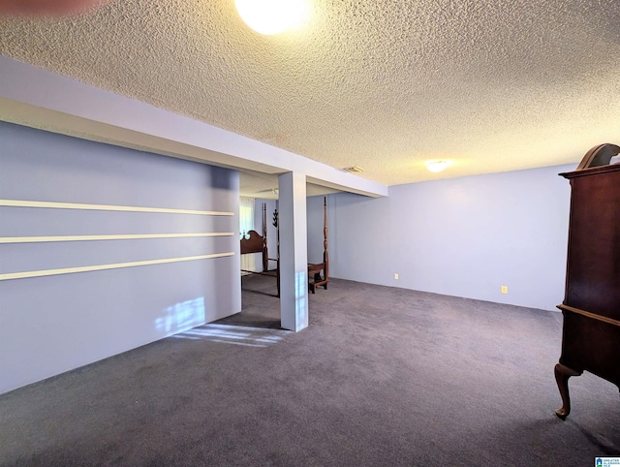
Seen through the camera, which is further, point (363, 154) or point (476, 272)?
point (476, 272)

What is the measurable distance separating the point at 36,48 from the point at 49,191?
58.9 inches

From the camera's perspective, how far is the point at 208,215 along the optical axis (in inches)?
133

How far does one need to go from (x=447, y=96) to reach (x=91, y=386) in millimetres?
3611

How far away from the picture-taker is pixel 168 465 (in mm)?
1336

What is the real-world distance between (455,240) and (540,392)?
2934mm

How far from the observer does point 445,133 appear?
2.31 meters

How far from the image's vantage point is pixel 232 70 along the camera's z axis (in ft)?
4.42

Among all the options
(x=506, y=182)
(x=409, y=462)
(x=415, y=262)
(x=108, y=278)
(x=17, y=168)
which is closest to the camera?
(x=409, y=462)

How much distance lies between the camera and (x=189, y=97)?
64.8 inches

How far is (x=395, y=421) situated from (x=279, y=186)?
2.61 metres

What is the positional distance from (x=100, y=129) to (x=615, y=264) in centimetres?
339

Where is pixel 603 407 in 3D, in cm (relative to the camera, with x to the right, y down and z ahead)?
(213, 126, 173)

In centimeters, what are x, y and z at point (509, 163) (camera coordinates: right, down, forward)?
(283, -100, 339)

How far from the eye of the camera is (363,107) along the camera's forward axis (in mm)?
1797

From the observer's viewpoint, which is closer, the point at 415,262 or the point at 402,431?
the point at 402,431

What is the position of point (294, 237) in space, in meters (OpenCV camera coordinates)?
(-0.19, 0.06, 3.02)

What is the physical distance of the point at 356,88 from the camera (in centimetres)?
155

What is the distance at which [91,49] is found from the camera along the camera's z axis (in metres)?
1.18

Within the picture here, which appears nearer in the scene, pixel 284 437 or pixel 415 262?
pixel 284 437

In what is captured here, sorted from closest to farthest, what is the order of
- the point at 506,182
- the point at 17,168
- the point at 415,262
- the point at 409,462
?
the point at 409,462 < the point at 17,168 < the point at 506,182 < the point at 415,262

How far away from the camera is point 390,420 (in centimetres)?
165

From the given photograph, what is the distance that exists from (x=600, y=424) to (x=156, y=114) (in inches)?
148
